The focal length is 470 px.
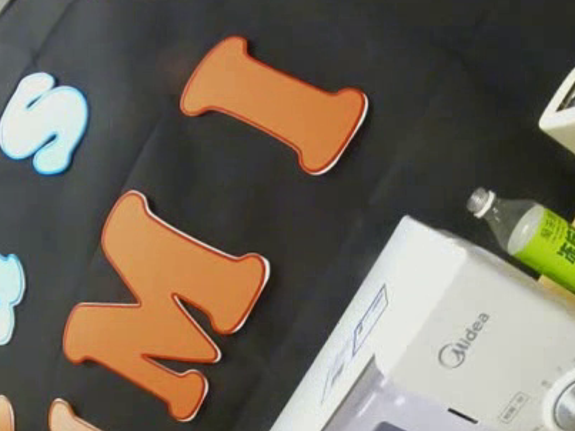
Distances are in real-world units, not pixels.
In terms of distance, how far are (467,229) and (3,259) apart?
2.952 ft

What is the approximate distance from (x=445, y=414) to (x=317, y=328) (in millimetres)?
506

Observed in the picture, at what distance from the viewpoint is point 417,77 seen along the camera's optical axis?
698 mm

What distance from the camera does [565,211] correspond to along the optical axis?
0.66 m

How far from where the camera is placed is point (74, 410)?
0.81 m

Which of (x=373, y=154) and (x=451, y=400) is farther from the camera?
(x=373, y=154)

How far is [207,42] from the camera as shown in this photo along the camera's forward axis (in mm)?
760

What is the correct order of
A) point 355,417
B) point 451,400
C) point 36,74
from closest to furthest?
point 451,400
point 355,417
point 36,74

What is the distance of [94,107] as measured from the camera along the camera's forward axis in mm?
795

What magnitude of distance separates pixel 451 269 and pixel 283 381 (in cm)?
61.7

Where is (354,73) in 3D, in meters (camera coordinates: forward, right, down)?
(0.716, 0.102, -0.268)

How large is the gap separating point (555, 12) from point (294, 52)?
463 mm

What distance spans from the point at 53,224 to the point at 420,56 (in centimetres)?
73.6

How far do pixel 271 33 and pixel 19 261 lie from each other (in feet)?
2.25

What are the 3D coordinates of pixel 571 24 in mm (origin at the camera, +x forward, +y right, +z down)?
(629, 468, -411)

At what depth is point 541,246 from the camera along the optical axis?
15.30 inches

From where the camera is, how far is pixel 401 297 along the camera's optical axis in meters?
0.27

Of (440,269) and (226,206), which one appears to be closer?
(440,269)

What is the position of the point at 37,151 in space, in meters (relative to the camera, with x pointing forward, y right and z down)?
(0.819, -0.500, -0.166)

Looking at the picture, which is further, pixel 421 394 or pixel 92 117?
pixel 92 117

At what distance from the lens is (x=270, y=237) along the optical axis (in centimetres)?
74.2

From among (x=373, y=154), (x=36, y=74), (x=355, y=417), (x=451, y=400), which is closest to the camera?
(x=451, y=400)

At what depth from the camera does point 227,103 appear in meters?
0.75
